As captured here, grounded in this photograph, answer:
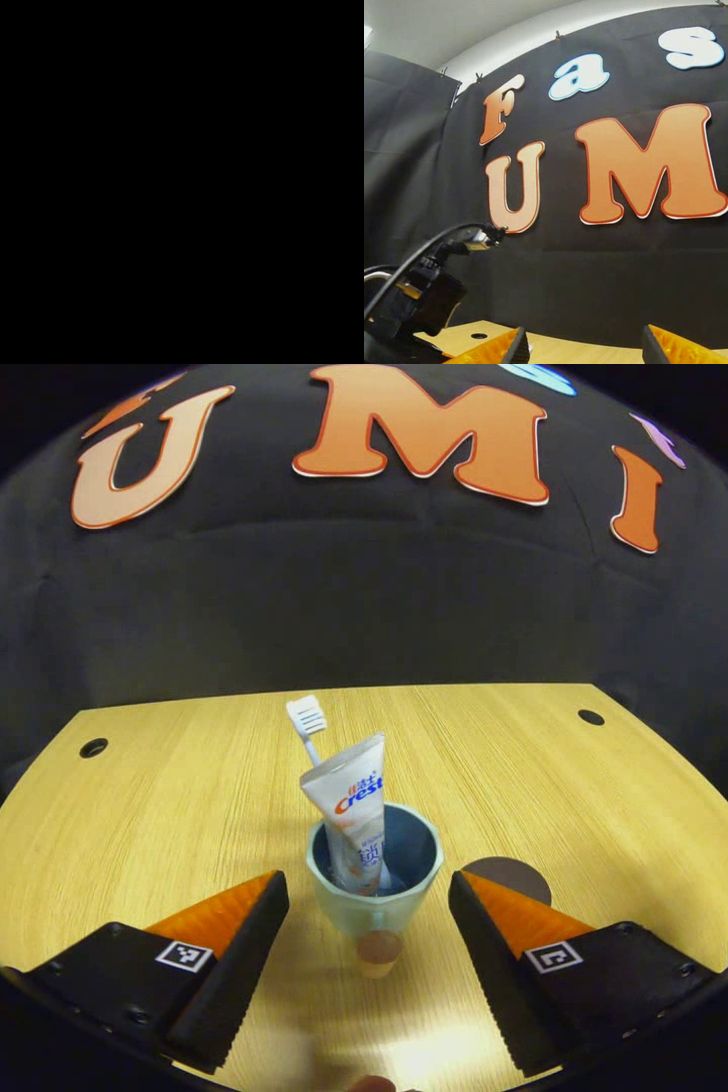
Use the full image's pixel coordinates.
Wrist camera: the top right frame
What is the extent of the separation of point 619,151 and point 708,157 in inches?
8.89

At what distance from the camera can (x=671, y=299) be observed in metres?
0.428

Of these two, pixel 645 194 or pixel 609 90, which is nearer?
pixel 645 194

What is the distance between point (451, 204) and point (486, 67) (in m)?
0.956

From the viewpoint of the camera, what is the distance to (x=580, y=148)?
688mm

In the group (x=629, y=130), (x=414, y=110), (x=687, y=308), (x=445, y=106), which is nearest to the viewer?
(x=687, y=308)

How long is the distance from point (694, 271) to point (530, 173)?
572 mm

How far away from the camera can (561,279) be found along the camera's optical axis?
622 mm

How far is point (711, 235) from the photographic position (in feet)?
1.354

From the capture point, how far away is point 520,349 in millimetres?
107

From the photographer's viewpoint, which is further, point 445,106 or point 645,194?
point 445,106

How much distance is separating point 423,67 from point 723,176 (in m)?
1.509

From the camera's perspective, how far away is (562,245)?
0.647 meters

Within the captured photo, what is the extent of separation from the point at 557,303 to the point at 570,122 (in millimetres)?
619

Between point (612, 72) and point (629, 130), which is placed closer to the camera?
point (629, 130)

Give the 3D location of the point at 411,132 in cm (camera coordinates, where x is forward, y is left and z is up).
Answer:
(105.5, 66.7, 30.7)

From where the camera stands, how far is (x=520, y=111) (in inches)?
36.38

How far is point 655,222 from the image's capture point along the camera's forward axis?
0.503 meters

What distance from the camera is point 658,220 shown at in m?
0.500

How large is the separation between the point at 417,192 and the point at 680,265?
1.087 meters

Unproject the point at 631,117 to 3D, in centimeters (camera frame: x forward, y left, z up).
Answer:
(60.4, -21.9, 20.4)

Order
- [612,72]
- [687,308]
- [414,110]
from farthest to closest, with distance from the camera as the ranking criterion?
[414,110] → [612,72] → [687,308]

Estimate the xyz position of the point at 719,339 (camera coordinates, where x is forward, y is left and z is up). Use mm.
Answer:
(322, -374, -379)
